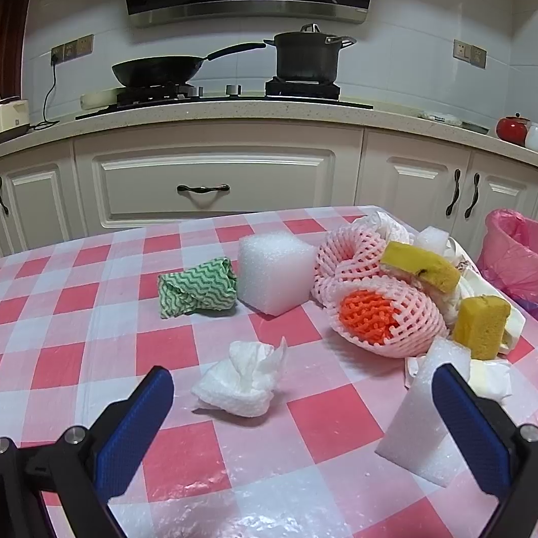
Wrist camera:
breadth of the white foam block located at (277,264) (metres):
0.074
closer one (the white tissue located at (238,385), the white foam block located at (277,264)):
white tissue
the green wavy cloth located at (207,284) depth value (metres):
0.286
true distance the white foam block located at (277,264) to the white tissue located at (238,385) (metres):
0.118
